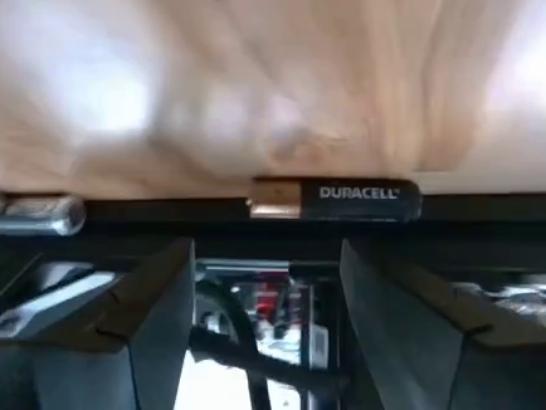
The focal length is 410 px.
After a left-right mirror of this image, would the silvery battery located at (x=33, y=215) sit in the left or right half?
right
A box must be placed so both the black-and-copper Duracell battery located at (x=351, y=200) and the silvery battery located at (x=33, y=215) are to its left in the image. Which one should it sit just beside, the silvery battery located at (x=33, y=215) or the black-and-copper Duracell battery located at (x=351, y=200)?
the black-and-copper Duracell battery
